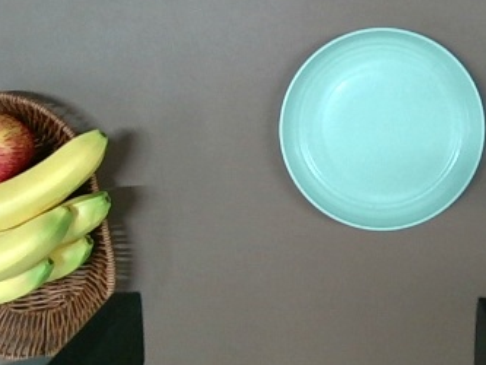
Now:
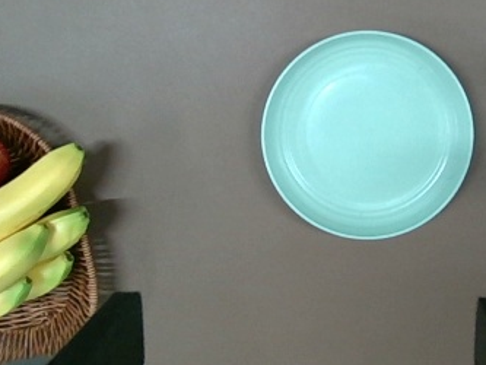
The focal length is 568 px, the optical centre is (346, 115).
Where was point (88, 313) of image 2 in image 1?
[105, 295]
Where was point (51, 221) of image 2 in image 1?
[74, 204]
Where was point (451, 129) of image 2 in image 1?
[463, 125]
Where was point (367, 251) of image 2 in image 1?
[377, 243]
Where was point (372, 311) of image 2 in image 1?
[381, 302]
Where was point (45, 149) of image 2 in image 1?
[70, 135]
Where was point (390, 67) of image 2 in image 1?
[405, 65]
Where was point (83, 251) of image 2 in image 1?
[103, 235]
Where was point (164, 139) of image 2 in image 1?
[183, 129]
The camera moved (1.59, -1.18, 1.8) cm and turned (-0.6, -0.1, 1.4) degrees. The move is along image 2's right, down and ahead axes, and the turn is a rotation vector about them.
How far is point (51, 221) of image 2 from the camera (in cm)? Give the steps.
Match in image 1: (74, 204)
Lens distortion: small
Without the rotation = (74, 204) rotated by (0.6, 0.1, -1.4) degrees = (78, 204)
Parallax in x = 78 - 51 = 27 px
Pixels from centre = 78 - 346 = -268 px
Depth = (focal length * move right - pixels from centre * move ahead) / parallax = (568 * 1.59 - (-268) * 1.8) / 27 = (903.12 - (-482.4)) / 27 = 1385.52 / 27 = 51.3 cm
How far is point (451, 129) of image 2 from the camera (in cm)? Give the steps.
Match in image 1: (463, 125)
Lens distortion: small
Without the rotation = (463, 125) rotated by (0.6, 0.1, -1.4) degrees = (464, 116)
Parallax in x = 464 - 451 = 13 px
Pixels from centre = 464 - 346 = 118 px
Depth = (focal length * move right - pixels from centre * move ahead) / parallax = (568 * 1.59 - 118 * 1.8) / 13 = (903.12 - 212.4) / 13 = 690.72 / 13 = 53.1 cm
